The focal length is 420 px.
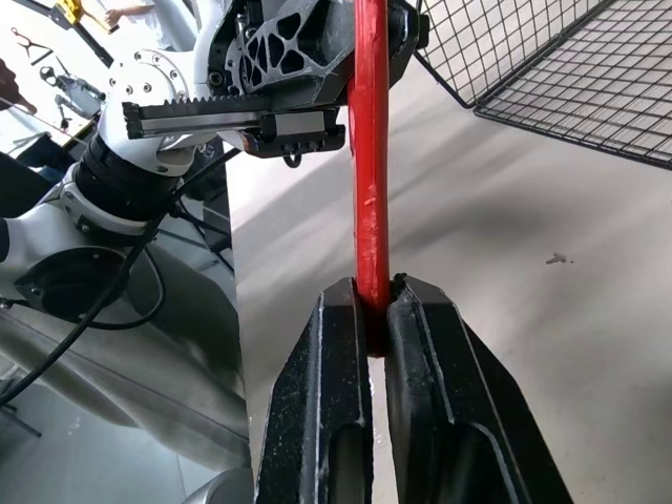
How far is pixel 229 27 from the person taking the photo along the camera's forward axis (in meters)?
0.155

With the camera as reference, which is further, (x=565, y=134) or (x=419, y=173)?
(x=419, y=173)

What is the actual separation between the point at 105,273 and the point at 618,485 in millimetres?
299

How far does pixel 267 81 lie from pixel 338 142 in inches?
1.91

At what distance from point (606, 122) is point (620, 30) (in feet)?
0.333

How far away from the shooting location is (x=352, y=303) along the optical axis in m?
0.079

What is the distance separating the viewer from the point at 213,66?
0.166 m

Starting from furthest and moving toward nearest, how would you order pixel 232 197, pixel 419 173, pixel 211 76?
pixel 232 197 > pixel 419 173 > pixel 211 76

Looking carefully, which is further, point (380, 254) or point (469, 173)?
point (469, 173)

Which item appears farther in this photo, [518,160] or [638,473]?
[518,160]

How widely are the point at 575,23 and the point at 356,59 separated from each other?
32.0cm

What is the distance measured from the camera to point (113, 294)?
0.298 m

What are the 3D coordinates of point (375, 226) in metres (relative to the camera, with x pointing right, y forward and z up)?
(0.009, 0.079, 0.005)

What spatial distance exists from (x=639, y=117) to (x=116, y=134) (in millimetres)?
295

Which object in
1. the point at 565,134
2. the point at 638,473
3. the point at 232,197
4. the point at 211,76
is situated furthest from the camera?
the point at 232,197

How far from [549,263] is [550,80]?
163 millimetres

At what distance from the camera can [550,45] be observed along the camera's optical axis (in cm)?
30.7

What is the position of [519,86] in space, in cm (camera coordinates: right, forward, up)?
(13.8, 29.8, 12.1)

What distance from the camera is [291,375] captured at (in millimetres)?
68

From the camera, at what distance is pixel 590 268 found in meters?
0.179

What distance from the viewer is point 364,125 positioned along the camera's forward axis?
0.250ft

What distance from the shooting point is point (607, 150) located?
216mm

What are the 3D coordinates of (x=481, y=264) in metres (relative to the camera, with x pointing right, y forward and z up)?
(0.078, 0.212, -0.006)
